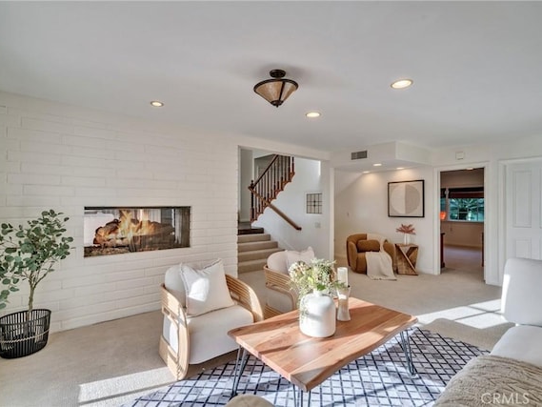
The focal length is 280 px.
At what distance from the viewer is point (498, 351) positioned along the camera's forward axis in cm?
174

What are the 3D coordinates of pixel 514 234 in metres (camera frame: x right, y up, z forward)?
(4.18, -0.54, 4.63)

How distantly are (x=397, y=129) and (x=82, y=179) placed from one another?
409 centimetres

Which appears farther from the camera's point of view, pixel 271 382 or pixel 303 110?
pixel 303 110

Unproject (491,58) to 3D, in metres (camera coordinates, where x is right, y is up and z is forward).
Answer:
(1.63, 1.07, 2.01)

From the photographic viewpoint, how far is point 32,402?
6.46ft

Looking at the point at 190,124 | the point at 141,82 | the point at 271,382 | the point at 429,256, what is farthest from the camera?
the point at 429,256

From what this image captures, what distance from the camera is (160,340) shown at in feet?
8.76

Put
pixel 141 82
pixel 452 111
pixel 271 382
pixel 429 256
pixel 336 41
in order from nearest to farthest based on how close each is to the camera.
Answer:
1. pixel 336 41
2. pixel 271 382
3. pixel 141 82
4. pixel 452 111
5. pixel 429 256

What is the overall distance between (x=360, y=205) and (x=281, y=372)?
5.81 m

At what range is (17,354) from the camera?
99.9 inches

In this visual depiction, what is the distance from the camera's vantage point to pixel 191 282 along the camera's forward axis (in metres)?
2.50

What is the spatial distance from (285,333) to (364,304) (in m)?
0.95

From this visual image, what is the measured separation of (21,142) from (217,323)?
2716 mm

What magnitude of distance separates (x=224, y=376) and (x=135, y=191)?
95.6 inches

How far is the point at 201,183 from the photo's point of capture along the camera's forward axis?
13.6ft

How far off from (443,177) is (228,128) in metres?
7.93

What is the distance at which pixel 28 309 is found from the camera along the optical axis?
286 cm

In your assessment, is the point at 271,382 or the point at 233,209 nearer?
the point at 271,382

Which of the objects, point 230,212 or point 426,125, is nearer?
point 426,125

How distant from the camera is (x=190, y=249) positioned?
4.01 m

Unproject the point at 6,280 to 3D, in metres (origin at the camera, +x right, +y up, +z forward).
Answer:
(-2.19, -0.64, 2.39)

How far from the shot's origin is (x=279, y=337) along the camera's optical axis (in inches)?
76.7
